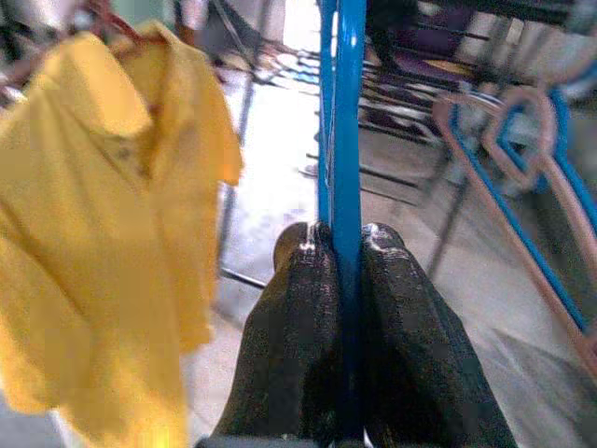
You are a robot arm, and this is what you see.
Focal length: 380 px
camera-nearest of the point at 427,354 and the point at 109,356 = point at 427,354
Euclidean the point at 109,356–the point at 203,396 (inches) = 18
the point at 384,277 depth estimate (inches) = 3
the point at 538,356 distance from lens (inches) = 39
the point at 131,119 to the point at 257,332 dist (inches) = 13
